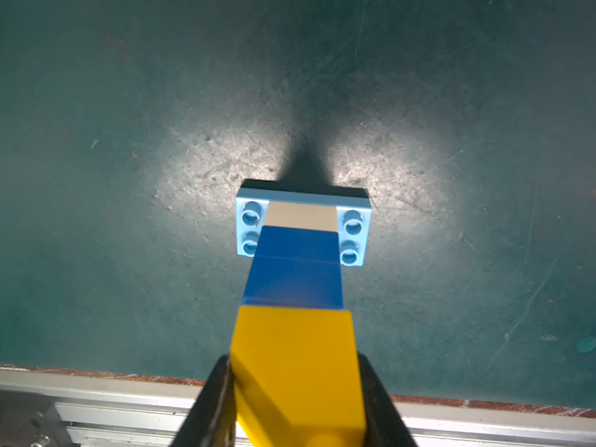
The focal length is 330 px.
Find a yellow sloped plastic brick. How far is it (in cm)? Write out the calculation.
Position in the image: (294, 358)
Edge pixels: (236, 403), (361, 388)
Span in pixels = sqrt((361 - 236)^2 + (403 - 388)^2) = 126 px
Physical span ≈ 3.2 cm
Distance from the camera = focal length * physical span / span in pixels = 330 * 3.2 / 126 = 8.4 cm
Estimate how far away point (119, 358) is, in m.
0.23
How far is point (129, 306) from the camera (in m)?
0.21
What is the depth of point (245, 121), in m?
0.15
